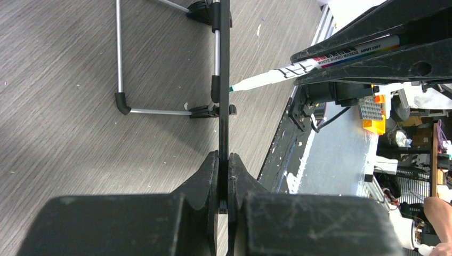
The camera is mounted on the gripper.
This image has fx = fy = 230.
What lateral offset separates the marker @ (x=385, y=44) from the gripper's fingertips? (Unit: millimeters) 106 mm to the right
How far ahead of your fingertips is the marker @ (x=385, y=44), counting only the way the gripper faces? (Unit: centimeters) 5.6 cm
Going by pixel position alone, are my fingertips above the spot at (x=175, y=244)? yes
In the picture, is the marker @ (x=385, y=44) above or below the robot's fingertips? above
